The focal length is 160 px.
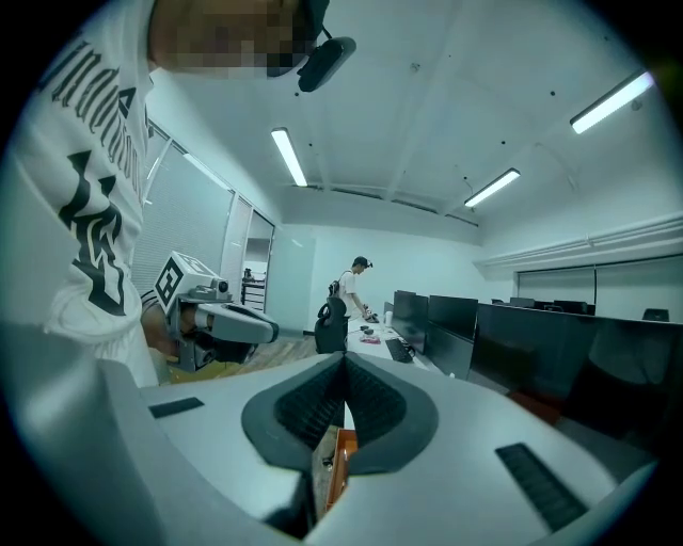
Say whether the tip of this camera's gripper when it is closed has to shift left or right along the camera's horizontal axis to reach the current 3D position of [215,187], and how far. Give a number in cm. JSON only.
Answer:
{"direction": "left", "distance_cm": 160.3}

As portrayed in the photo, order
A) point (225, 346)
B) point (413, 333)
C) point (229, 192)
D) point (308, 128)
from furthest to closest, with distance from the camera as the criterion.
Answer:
point (308, 128), point (229, 192), point (413, 333), point (225, 346)

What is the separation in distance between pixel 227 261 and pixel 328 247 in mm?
1984

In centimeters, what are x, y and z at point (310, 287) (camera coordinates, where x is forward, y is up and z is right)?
(331.7, -30.4, -71.6)

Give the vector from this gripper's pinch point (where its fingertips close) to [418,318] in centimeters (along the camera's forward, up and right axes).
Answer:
(87.6, -24.5, 49.6)

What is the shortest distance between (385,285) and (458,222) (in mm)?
2646

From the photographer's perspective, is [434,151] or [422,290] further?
[422,290]

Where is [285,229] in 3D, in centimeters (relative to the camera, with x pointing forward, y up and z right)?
(348.7, 98.3, -133.8)

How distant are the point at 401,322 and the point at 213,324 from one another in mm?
1339

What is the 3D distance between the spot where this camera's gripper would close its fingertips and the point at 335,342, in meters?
1.03

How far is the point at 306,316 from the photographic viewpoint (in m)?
3.24

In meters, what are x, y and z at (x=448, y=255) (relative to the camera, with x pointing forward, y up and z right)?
(3.428, 0.416, 2.476)

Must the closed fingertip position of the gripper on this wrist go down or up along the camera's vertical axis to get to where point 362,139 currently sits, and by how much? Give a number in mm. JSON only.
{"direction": "up", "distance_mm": 2251}

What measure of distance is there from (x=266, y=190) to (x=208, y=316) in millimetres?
3272

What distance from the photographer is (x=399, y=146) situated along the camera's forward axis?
219.8 centimetres

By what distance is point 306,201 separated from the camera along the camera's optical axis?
3596mm

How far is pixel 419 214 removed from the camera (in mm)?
3593

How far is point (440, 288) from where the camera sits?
3314mm

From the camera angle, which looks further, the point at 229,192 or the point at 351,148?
the point at 351,148

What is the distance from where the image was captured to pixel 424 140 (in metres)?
1.94

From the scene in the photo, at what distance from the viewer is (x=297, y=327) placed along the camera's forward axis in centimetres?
320.9

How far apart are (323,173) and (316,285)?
2.35 meters

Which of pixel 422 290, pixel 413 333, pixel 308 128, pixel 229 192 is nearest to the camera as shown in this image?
pixel 413 333

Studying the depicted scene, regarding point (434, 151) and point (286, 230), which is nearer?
point (434, 151)

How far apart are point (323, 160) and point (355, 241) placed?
69.17 inches

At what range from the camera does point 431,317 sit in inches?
50.80

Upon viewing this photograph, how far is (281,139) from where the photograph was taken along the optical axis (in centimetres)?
151.0
